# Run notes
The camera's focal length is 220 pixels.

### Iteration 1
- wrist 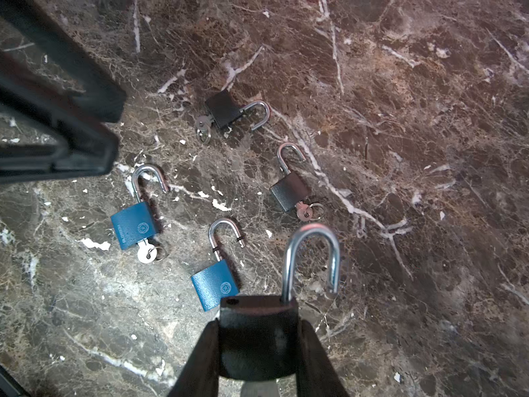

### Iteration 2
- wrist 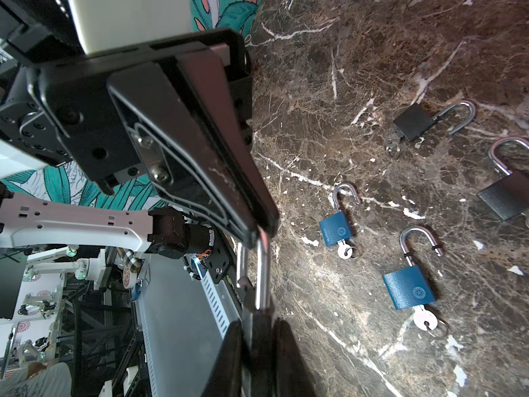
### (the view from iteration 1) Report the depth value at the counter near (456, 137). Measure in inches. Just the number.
10.0

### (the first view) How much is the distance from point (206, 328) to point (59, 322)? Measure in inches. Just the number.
9.3

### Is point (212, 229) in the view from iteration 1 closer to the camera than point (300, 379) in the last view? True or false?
False.

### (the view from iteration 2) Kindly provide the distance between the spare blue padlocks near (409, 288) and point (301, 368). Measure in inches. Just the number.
8.6

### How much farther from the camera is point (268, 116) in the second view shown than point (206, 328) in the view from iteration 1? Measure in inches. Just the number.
14.8

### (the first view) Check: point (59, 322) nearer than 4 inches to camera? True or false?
False.

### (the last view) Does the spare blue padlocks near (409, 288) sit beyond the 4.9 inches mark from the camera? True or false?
True.

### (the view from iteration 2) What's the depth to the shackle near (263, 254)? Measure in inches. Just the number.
3.2

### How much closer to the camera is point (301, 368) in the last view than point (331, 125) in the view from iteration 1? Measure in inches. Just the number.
7.4

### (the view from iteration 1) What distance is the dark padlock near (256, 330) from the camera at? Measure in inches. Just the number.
3.2

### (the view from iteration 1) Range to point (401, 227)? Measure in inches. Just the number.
9.3

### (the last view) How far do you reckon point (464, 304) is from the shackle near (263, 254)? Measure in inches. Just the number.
9.4

